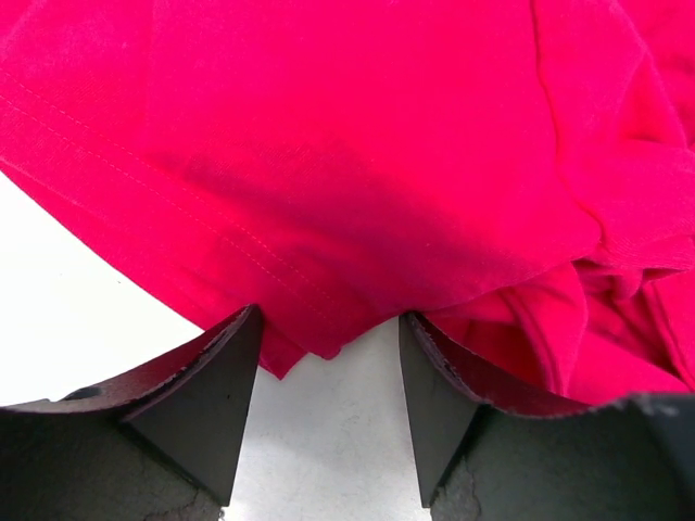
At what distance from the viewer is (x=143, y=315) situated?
0.499 ft

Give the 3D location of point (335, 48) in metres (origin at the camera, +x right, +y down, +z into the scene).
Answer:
(-0.002, -0.049, 0.096)

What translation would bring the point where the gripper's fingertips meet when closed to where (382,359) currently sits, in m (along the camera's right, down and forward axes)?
(0.019, 0.019, 0.014)

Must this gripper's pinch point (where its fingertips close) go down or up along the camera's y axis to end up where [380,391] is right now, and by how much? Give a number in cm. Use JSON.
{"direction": "down", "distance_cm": 3.1}

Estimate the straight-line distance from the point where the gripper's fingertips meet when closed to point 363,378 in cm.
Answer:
3.2

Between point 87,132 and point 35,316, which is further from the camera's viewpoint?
point 35,316

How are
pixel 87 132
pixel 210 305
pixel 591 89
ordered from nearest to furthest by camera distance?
pixel 591 89, pixel 87 132, pixel 210 305

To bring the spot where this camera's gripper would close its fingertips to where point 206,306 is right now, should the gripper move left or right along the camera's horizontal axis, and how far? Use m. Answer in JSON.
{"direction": "left", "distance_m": 0.042}

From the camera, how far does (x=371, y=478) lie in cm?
16.6

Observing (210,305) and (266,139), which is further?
(210,305)

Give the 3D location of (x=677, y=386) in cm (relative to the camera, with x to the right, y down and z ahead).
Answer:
(12.2, 4.5, 15.5)

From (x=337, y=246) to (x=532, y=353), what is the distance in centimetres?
6.9

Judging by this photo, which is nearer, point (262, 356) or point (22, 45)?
point (22, 45)

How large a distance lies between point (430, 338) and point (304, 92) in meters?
0.068

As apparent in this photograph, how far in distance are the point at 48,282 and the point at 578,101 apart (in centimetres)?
17.1

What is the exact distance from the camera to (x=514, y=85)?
0.314ft

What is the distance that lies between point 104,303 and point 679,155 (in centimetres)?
18.2

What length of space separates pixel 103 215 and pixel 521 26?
127 mm

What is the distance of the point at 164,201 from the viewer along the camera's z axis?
5.10 inches

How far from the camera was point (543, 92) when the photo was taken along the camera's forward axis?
0.097 meters

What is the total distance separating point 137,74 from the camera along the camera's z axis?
115 mm

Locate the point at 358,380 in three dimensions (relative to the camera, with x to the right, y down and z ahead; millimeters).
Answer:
(5, 44, 163)

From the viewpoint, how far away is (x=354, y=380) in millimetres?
163

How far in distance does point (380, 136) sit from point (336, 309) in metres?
0.061

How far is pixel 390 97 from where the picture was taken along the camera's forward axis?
97 mm

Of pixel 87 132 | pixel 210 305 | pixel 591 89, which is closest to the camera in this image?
pixel 591 89

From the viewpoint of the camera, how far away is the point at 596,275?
12.3 centimetres
